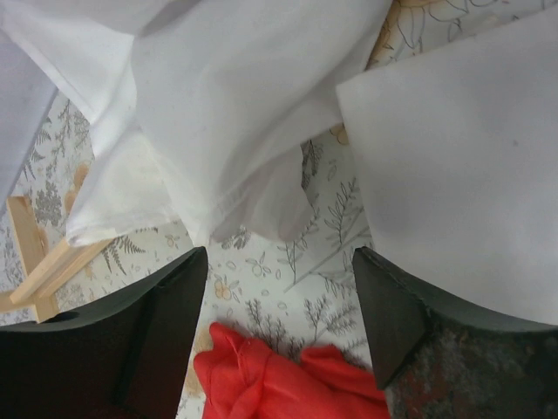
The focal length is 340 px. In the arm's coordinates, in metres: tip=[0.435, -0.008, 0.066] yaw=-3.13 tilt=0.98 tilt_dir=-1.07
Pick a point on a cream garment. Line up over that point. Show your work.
Cream garment: at (452, 126)
Spot straight below the gripper: (340, 241)
Offset right in the picture ≈ 0.058 m
Offset up in the picture ≈ 0.058 m
Picture right, in the arm's axes = (cos(yaw), sin(yaw)) = (cos(-3.13), sin(-3.13)) = (-1.000, -0.012)
Picture up, in the arm's axes = (-sin(yaw), cos(yaw)) = (0.012, -1.000)
Move = offset right × picture right + offset up × picture up = 0.058 × (-1.000, -0.012) + 0.058 × (0.012, -1.000) = (-0.057, -0.059) m
New position = tip + move = (0.435, -0.008) + (-0.057, -0.059) = (0.378, -0.067) m
Distance to move = √((-0.057)² + (-0.059)²) = 0.082 m
Lined up to begin with (within 0.02 m)? 0.082 ≥ 0.02, so no
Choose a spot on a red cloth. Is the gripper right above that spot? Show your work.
Red cloth: at (248, 381)
Spot straight below the gripper: (340, 241)
Offset right in the picture ≈ -0.051 m
Offset up in the picture ≈ -0.089 m
Picture right, in the arm's axes = (cos(yaw), sin(yaw)) = (cos(-3.13), sin(-3.13)) = (-1.000, -0.012)
Picture up, in the arm's axes = (-sin(yaw), cos(yaw)) = (0.012, -1.000)
Move = offset right × picture right + offset up × picture up = -0.051 × (-1.000, -0.012) + (-0.089) × (0.012, -1.000) = (0.050, 0.090) m
New position = tip + move = (0.435, -0.008) + (0.050, 0.090) = (0.485, 0.082) m
Distance to move = √(0.050² + 0.090²) = 0.103 m
Lined up (within 0.02 m)? 0.103 ≥ 0.02, so no
